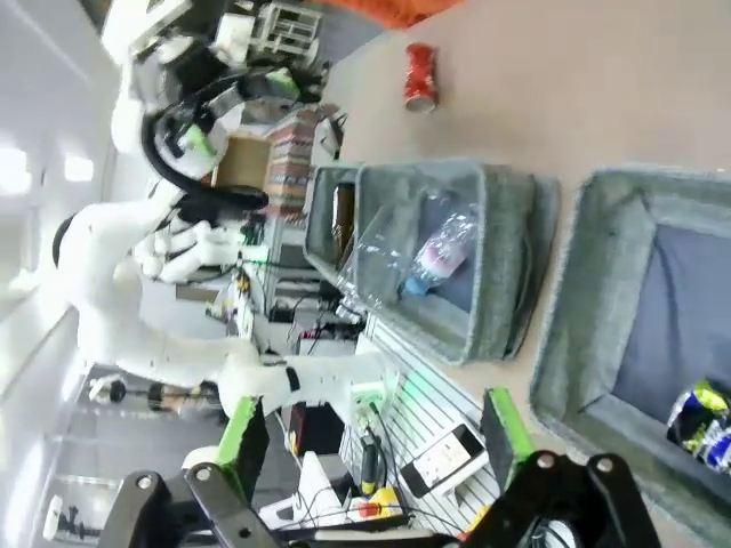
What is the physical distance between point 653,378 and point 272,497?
3798 mm

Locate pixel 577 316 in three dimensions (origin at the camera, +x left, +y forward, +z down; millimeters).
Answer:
(-187, 329, 31)

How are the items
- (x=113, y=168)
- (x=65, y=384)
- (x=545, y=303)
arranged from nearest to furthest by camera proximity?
(x=545, y=303)
(x=65, y=384)
(x=113, y=168)

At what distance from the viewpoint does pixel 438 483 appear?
2.076 ft

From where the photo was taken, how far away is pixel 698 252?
0.839 ft

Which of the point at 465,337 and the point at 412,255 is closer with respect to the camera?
the point at 465,337

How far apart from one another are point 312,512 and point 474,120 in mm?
1022

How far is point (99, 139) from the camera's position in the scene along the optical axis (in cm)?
390.5

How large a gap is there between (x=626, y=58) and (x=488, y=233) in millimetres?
244

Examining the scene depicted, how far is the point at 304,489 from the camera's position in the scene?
1.080 m

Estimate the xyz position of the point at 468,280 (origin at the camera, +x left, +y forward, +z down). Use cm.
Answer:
(-13.7, 53.2, -0.2)

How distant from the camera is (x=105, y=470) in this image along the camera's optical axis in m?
2.849

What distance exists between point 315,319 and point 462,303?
196.6cm

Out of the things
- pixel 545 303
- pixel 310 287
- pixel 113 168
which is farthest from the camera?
pixel 113 168

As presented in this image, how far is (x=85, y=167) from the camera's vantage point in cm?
355.1

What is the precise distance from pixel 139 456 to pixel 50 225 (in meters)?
2.259

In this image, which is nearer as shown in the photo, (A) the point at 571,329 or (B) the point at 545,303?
(A) the point at 571,329

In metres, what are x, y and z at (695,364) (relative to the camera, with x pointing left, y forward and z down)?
(-0.267, 0.251, 0.067)

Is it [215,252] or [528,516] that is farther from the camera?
[215,252]

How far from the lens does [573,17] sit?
1.210 ft

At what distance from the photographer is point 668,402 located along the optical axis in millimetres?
268

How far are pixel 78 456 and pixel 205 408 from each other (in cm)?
167.1

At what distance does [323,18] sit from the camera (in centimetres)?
431.6
